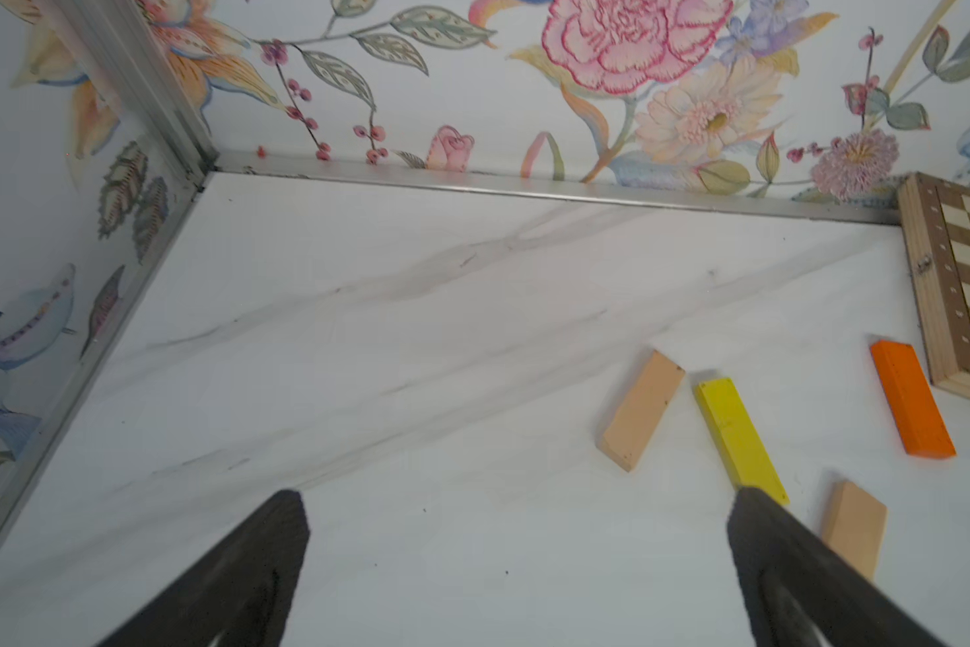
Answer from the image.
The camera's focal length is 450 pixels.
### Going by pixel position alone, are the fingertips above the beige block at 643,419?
no

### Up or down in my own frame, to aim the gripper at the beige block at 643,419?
down

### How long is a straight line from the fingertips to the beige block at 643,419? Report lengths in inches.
about 10.2 inches

